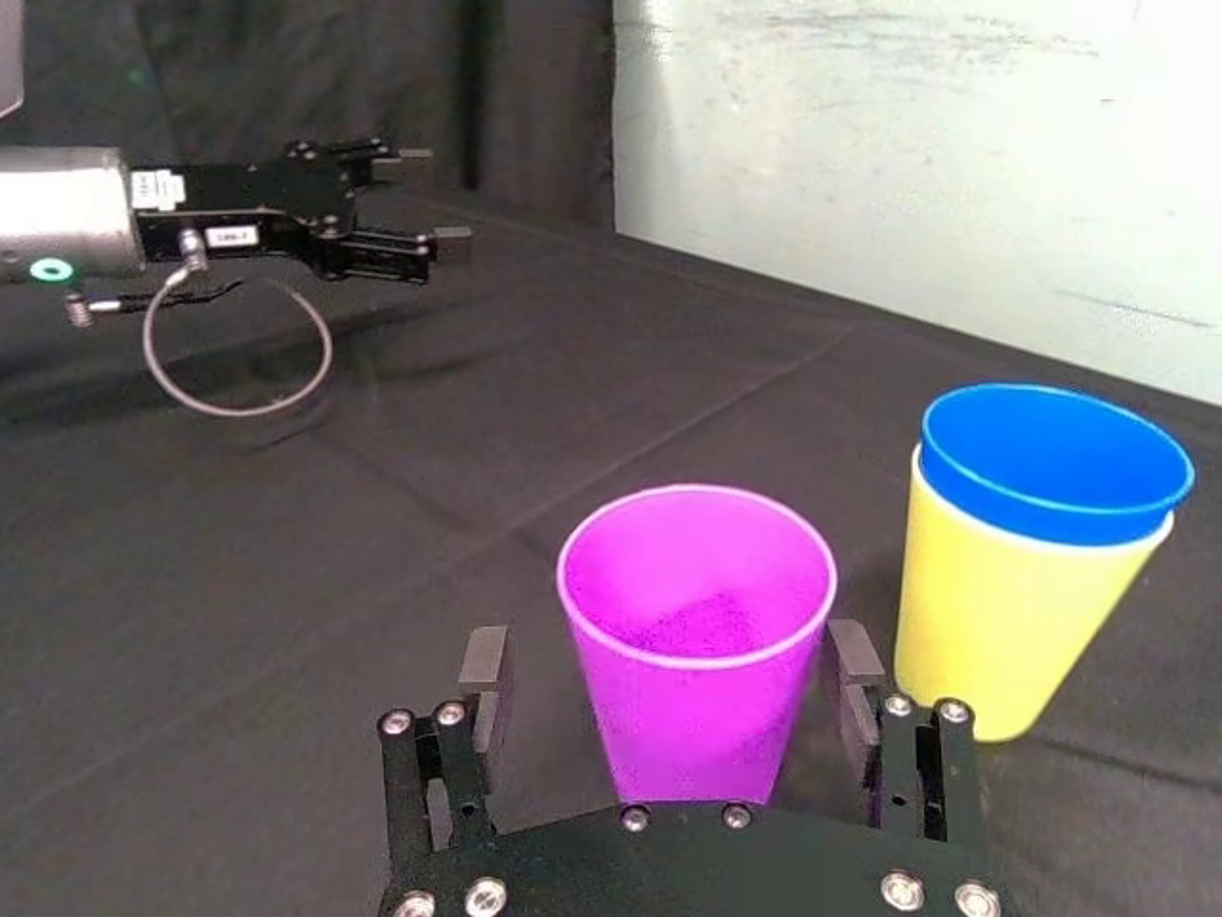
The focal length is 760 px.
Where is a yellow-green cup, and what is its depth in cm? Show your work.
Pixel: (1003, 606)
Edges: (911, 485), (1112, 611)
Size in pixels = √((1112 − 911)² + (611 − 485)²) = 237 px
True size ≈ 5.9 cm
Depth = focal length × true size / size in pixels = 760 × 5.9 / 237 = 18.9 cm
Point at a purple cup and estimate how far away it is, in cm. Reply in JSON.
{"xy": [697, 587], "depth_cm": 21.6}
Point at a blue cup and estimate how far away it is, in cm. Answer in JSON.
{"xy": [1058, 467], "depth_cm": 21.9}
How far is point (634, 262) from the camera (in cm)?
61.2
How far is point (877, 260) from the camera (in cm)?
79.7
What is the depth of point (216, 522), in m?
0.326
